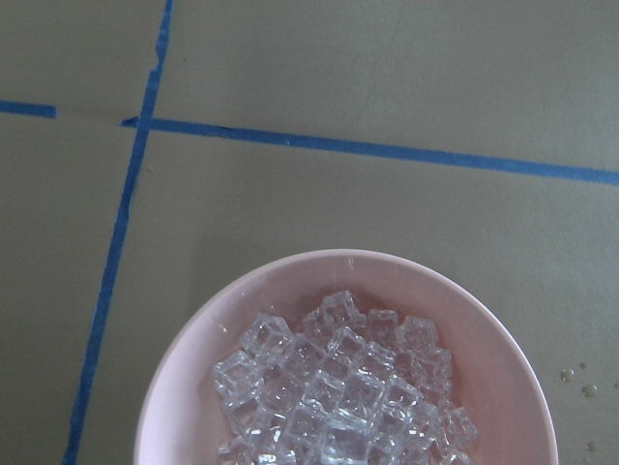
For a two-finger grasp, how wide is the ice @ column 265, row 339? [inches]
about 1.0 inches
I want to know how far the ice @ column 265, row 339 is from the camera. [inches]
about 11.2 inches
